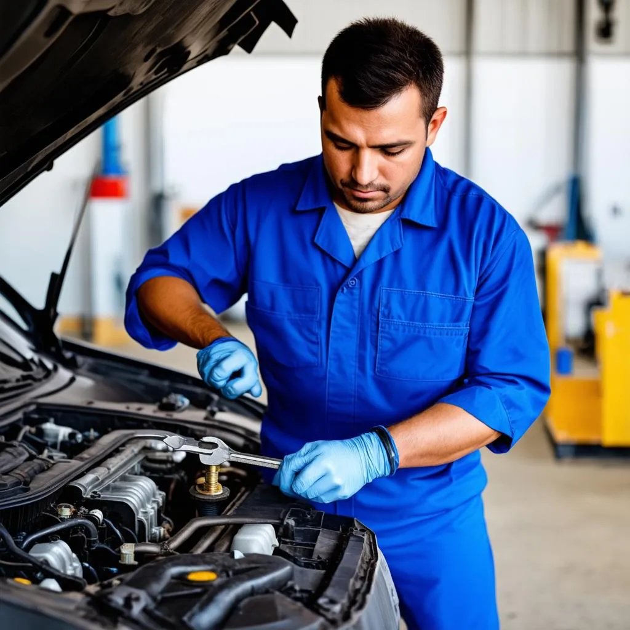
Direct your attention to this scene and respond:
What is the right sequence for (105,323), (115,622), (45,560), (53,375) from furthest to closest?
(105,323) → (53,375) → (45,560) → (115,622)

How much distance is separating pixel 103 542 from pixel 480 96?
6978 mm

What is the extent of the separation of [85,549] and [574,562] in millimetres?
2432

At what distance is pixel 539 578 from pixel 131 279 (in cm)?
209

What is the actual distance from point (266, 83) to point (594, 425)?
4.76 metres

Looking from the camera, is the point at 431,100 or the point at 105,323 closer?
the point at 431,100

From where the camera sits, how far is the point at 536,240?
7.66 meters

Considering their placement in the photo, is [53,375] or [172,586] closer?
[172,586]

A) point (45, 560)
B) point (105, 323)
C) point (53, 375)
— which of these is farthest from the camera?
point (105, 323)

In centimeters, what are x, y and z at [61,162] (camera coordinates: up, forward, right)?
(127, 723, -212)

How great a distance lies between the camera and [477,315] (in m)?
1.79

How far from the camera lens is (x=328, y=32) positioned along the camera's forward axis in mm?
7852

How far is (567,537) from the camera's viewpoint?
12.0 feet

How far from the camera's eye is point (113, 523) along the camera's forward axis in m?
1.60

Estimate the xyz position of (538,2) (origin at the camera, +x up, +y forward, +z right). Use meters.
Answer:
(2.77, 7.69, 1.99)

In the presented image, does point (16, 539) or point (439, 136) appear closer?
point (16, 539)

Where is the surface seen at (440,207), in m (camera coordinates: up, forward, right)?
(0.23, 1.86, 0.27)

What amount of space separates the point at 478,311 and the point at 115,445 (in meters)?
0.84

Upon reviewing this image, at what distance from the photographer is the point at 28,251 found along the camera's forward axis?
7.32m

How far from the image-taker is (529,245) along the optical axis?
180cm

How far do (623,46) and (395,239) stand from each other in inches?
268

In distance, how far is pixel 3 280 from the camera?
248 centimetres

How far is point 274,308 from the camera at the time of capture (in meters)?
1.88
